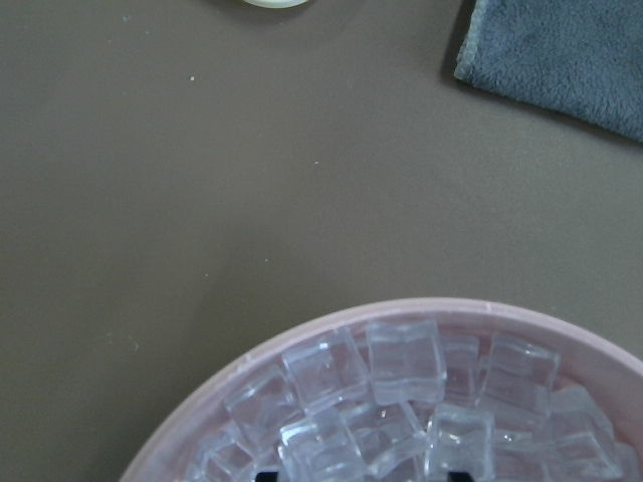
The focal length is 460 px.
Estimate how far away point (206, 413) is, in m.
0.15
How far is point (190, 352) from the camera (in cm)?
22.2
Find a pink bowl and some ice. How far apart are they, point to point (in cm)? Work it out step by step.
Pink bowl: at (595, 364), depth: about 14.8 cm
Ice: at (405, 350), depth: about 16.0 cm
Difference in the image plane: about 5.8 cm
Depth difference = 16.0 - 14.8 = 1.2 cm
Total distance = sqrt(difference in the image plane^2 + depth difference^2) = sqrt(5.8^2 + 1.2^2) = 5.9 cm
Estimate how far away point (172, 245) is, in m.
0.23
